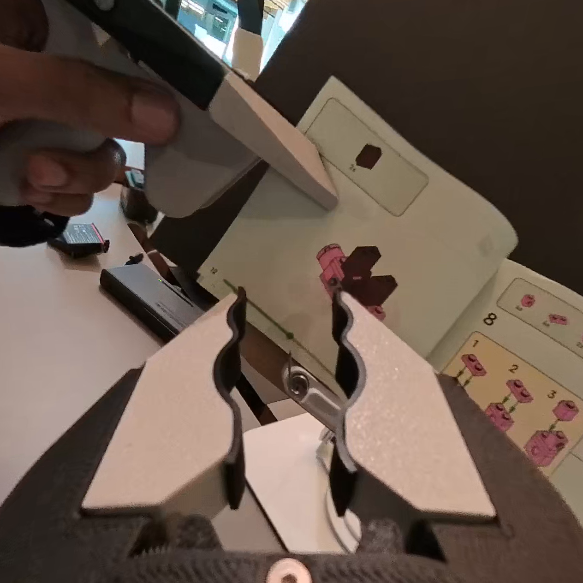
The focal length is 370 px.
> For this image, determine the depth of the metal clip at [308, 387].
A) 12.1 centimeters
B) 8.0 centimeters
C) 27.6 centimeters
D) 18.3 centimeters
D
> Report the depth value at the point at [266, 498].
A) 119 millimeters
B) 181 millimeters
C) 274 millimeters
C
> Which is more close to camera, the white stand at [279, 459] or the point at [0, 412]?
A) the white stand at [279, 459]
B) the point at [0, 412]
B
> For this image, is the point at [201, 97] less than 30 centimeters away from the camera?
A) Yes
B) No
A
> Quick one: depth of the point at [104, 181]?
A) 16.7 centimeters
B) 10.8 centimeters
A
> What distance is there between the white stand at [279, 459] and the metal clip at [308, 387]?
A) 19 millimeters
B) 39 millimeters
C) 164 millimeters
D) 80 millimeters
C
